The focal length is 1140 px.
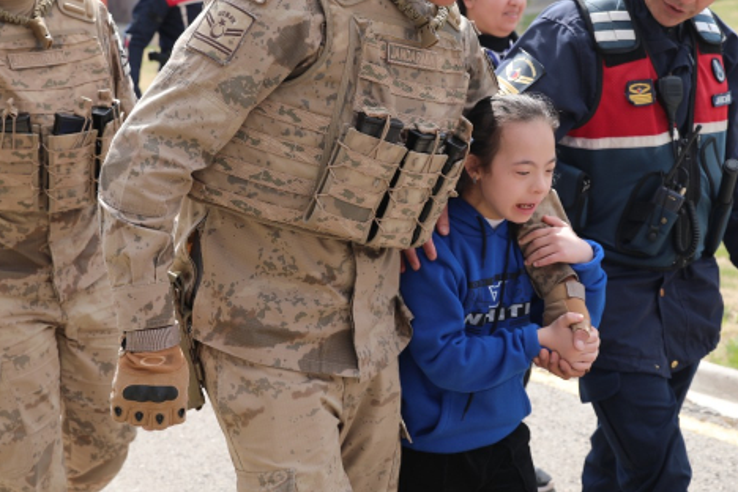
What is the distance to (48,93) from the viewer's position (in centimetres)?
332

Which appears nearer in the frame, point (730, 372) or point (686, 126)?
point (686, 126)

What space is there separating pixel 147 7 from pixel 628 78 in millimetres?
4979

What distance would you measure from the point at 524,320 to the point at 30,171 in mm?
1452

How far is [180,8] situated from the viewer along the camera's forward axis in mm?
7504

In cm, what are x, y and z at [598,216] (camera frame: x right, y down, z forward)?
(65, -8, 319)

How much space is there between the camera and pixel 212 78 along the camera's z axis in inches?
89.3

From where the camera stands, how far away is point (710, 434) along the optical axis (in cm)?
487

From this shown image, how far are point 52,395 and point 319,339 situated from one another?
119 cm

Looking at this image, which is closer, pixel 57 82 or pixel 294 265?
pixel 294 265

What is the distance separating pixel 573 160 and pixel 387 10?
0.96 meters

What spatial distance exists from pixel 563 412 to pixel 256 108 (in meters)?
3.24

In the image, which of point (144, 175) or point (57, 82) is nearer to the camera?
point (144, 175)

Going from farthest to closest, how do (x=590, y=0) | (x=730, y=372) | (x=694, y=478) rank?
(x=730, y=372)
(x=694, y=478)
(x=590, y=0)

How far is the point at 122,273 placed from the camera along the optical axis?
228 centimetres

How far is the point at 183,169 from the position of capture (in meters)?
2.28

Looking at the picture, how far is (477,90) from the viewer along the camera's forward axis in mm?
2784

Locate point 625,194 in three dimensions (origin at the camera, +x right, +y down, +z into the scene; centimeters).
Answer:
(71, -14, 313)

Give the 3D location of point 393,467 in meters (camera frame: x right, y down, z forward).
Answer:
(0.06, 0.52, 2.70)

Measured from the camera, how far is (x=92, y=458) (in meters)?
3.62

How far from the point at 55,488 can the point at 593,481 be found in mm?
1579

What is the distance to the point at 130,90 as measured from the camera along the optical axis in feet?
12.0

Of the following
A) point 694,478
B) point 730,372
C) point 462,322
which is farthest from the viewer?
point 730,372
